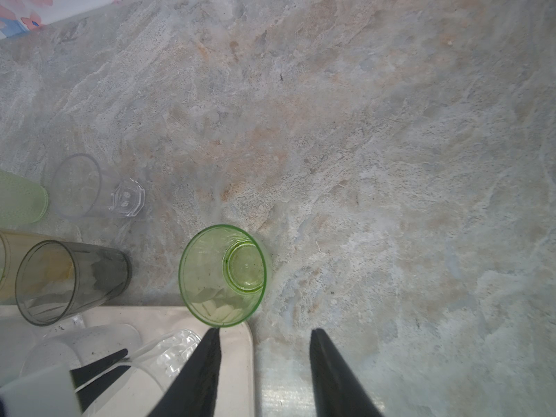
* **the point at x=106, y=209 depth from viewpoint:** 299 mm
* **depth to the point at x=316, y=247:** 250 mm
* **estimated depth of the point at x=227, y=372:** 244 mm
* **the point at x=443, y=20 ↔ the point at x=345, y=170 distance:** 182 mm
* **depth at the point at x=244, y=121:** 284 mm
